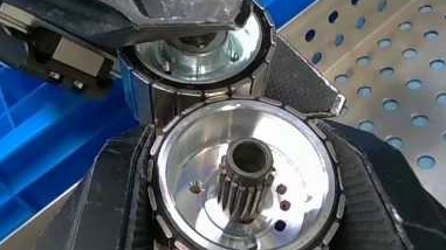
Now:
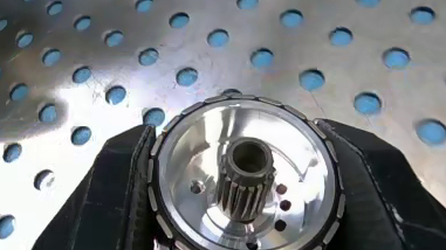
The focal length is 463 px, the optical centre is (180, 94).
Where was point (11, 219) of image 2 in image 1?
out of view
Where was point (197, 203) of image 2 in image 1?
moved
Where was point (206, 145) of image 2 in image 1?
moved
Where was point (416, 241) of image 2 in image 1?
on the gripper
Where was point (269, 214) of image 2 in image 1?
moved
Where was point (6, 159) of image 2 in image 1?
out of view
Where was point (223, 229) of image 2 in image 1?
moved
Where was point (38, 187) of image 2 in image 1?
out of view
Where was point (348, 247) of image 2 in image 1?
on the gripper
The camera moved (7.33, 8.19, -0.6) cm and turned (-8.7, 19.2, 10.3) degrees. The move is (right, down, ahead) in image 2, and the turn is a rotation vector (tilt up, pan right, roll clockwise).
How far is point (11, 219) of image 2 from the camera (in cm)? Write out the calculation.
Same point in image 1: out of view, so can't triangulate
Depth ≈ 12.2 cm
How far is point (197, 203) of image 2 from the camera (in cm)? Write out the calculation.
Same point in image 1: it moved, so can't triangulate
Depth ≈ 8.4 cm
